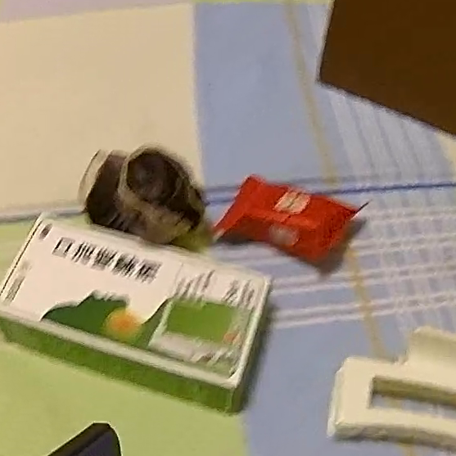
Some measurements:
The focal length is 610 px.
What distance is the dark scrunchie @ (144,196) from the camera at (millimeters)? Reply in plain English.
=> The dark scrunchie @ (144,196) sits 266 millimeters from the camera.
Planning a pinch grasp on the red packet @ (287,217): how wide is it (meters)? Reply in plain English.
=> The red packet @ (287,217) is approximately 0.033 meters in width.
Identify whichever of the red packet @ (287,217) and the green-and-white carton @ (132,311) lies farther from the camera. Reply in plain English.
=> Comparing the red packet @ (287,217) with the green-and-white carton @ (132,311), the object at greater depth is the red packet.
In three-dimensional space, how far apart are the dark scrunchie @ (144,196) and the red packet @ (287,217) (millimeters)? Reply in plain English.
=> The Euclidean distance from the dark scrunchie @ (144,196) to the red packet @ (287,217) measures 69 millimeters.
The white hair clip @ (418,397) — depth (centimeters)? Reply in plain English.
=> In this image, the depth of the white hair clip @ (418,397) is roughly 26.8 centimeters.
